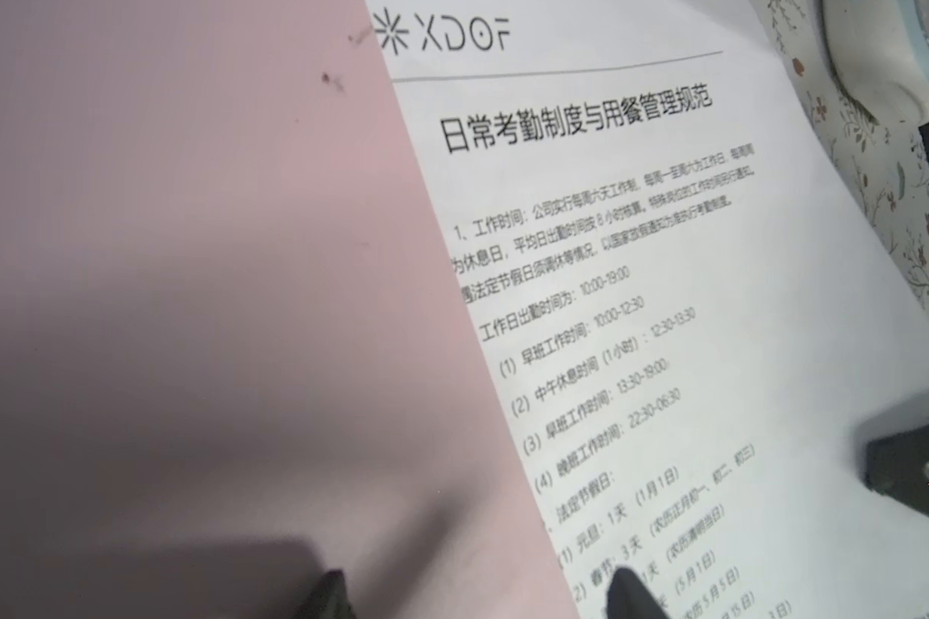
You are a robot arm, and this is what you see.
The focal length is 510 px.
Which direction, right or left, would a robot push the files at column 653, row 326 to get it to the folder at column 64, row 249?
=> left
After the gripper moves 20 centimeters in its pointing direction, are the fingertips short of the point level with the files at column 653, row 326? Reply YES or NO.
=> NO
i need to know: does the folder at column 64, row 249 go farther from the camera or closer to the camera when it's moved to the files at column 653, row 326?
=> farther
